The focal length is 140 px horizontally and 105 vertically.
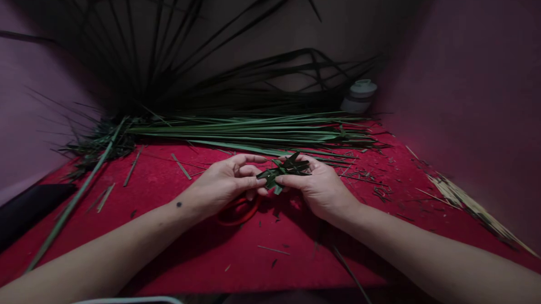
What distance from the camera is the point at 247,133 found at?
0.36m

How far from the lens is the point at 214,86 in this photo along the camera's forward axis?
417 mm

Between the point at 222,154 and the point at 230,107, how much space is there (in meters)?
0.22

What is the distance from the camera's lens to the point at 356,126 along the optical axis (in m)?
0.39

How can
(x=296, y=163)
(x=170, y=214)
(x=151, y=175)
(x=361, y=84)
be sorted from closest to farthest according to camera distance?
(x=170, y=214) → (x=296, y=163) → (x=151, y=175) → (x=361, y=84)

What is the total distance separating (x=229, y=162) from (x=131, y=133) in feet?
1.17

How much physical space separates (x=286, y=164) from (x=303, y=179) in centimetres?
4.6

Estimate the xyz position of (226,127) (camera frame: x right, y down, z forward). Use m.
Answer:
(-0.114, -0.087, 0.381)

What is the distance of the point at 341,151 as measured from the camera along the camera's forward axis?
329 millimetres

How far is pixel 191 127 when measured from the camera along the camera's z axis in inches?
15.27

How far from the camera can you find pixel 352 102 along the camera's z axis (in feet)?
1.40

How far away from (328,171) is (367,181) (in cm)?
13.2

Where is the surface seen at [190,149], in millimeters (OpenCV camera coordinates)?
(-190, -7, 355)

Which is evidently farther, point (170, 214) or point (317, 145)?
point (317, 145)

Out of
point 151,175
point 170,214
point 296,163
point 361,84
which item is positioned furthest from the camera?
point 361,84

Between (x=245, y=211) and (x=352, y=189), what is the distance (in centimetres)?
19.1

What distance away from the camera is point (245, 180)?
0.20 meters

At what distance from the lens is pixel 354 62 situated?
1.317ft

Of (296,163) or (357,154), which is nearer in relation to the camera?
(296,163)

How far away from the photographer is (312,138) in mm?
339

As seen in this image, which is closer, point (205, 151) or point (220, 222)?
point (220, 222)

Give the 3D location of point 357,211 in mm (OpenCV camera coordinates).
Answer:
(95, 87, 155)

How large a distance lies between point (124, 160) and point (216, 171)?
300 millimetres
